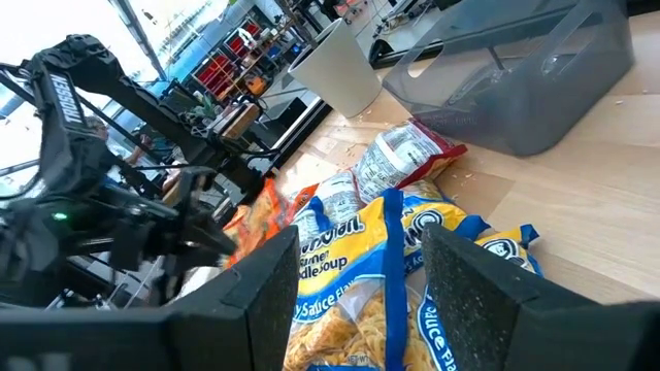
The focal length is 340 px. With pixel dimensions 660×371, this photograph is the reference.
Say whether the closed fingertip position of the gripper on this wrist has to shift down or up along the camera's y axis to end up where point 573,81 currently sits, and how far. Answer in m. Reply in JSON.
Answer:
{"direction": "up", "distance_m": 0.097}

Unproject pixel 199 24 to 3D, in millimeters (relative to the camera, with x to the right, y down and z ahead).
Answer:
(-1728, -2136, 4443)

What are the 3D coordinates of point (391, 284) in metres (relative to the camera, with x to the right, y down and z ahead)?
(0.037, 0.060, 0.202)

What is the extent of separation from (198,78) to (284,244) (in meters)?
5.129

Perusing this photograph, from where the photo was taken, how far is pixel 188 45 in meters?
4.498

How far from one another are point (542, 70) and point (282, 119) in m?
2.551

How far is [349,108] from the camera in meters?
0.628

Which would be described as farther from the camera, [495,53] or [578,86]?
[495,53]

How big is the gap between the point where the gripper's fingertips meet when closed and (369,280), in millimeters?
103

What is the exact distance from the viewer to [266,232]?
439 millimetres

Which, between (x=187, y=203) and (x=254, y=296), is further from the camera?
(x=187, y=203)

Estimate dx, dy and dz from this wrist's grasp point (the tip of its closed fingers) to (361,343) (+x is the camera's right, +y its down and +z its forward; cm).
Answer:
(0.9, 7.6, 9.0)

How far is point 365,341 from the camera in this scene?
198 mm

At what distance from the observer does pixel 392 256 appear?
209 millimetres

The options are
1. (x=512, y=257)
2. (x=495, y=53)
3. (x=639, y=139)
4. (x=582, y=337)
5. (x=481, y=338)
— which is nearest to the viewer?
(x=582, y=337)

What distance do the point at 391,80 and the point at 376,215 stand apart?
23.4 centimetres

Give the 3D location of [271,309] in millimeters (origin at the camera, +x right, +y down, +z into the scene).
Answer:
(-13, 28, 75)

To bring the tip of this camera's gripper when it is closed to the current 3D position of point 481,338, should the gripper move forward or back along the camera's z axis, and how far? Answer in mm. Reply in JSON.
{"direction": "back", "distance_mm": 39}

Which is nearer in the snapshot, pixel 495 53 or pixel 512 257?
pixel 512 257

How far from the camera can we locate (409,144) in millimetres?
356

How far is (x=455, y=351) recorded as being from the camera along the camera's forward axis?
8.3 cm

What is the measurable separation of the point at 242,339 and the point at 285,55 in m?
5.177

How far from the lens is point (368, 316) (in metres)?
0.195

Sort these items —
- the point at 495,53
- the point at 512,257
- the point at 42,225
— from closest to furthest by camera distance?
1. the point at 512,257
2. the point at 42,225
3. the point at 495,53

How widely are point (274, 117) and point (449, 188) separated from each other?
8.269 ft

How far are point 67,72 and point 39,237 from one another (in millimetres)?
287

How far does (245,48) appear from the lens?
4707 mm
